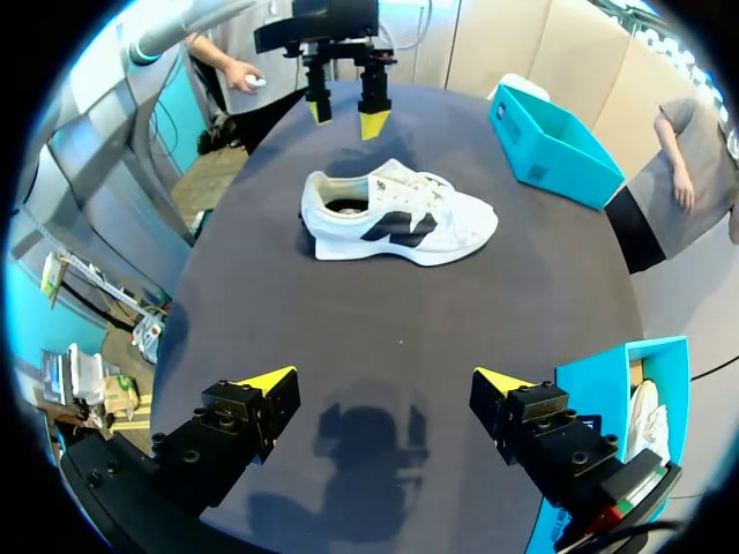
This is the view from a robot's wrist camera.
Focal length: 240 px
Tell me which of point [589, 286] and point [458, 459] is more distant from the lens.
Answer:
Point [589, 286].
At what distance from the camera does point [380, 330] appear (cm)?
Answer:
Approximately 31.1 centimeters.
Depth check: which is nearer the camera, point [312, 418] or point [381, 287]?
Answer:
Point [312, 418].
please estimate depth for point [407, 441]
Report lengths in cm.
Answer:
Approximately 25.0 centimeters.
How far does point [319, 234] lie from the point of view of this shot (cm)?
Answer:
Approximately 31.0 centimeters.
